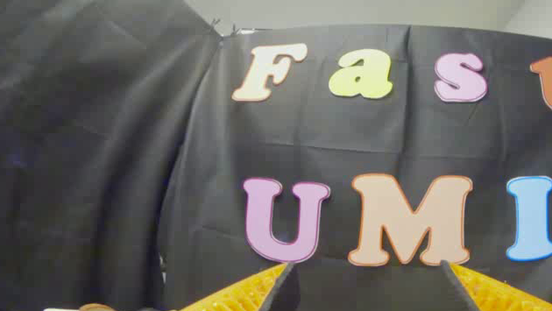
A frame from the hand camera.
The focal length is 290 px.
How far back from the lens is pixel 364,151? Measure in cm. No need to be exact. -> I'd estimate 90 centimetres.
Determine the distance from pixel 186,12 to pixel 448,174. Measure in cm. No need to be exact. -> It comes to 141 centimetres.
Tell which is farther away: pixel 550,101 or pixel 527,55. -> That would be pixel 527,55.
